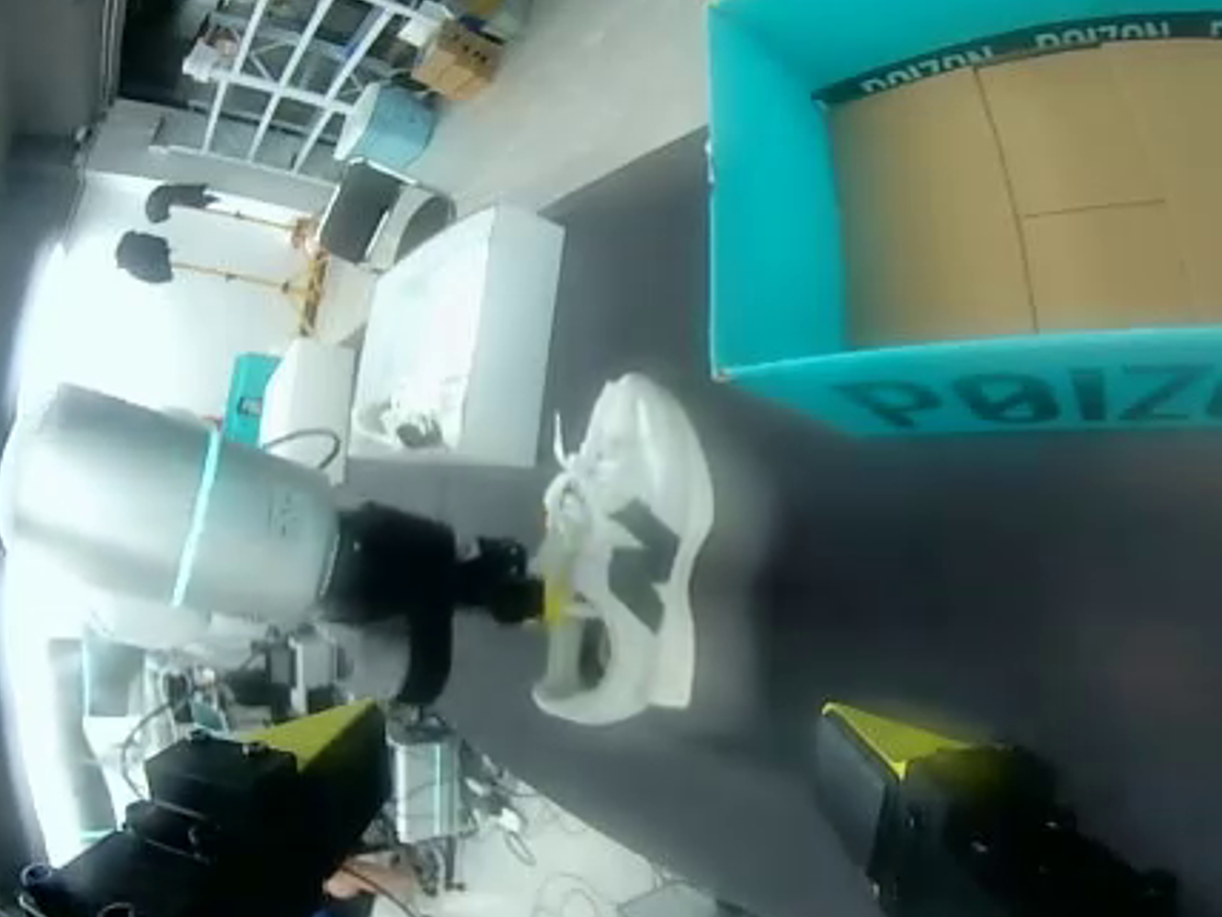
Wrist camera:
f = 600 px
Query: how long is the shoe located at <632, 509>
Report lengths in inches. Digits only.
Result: 10.8
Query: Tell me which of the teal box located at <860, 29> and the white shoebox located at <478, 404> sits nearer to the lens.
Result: teal box
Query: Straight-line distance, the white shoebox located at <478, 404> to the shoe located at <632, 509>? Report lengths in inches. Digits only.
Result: 9.5
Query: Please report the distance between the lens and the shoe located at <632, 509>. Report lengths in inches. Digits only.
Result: 18.0
